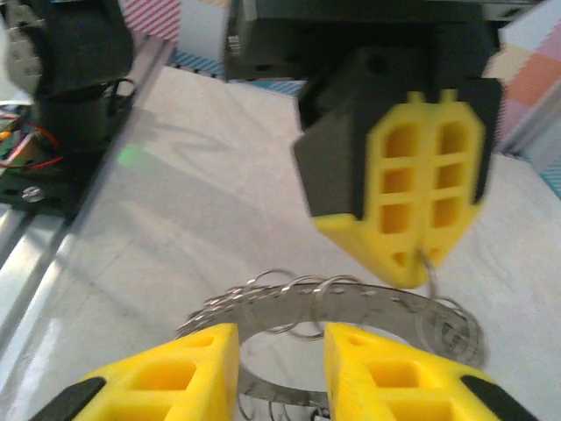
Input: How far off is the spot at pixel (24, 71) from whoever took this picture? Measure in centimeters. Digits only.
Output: 26.7
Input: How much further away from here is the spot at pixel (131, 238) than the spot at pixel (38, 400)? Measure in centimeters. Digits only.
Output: 9.5
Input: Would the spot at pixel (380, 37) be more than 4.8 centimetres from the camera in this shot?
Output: Yes.
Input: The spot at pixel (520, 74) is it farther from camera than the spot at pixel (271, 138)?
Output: Yes.
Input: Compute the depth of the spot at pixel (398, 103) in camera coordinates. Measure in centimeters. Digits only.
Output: 9.4
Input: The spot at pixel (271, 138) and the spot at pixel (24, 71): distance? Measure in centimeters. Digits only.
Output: 28.0
